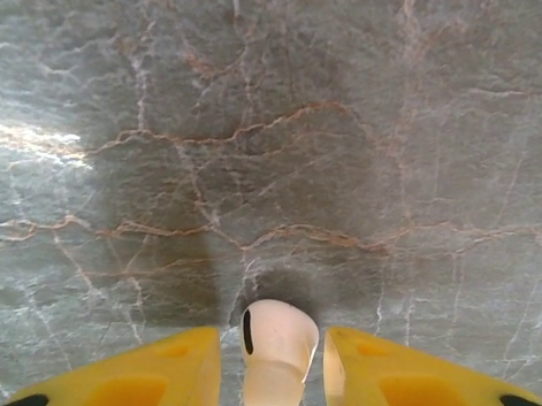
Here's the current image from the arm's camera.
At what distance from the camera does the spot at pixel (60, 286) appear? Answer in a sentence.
From the viewpoint of this photo, the spot at pixel (60, 286) is 9.1 centimetres away.
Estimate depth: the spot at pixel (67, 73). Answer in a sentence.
Along the camera's viewing axis, the spot at pixel (67, 73) is 6.8 centimetres out.
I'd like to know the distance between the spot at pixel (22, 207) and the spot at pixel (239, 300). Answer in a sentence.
The distance from the spot at pixel (22, 207) to the spot at pixel (239, 300) is 4.7 centimetres.
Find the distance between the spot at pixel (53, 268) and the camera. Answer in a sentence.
The spot at pixel (53, 268) appears at a camera distance of 8.8 centimetres.
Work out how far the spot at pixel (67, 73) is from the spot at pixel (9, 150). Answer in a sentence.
The estimated distance from the spot at pixel (9, 150) to the spot at pixel (67, 73) is 1.7 centimetres.
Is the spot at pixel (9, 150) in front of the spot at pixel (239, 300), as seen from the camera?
Yep
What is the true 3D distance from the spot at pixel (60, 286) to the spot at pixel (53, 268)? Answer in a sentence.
The distance separating the spot at pixel (60, 286) and the spot at pixel (53, 268) is roughly 0.5 centimetres.
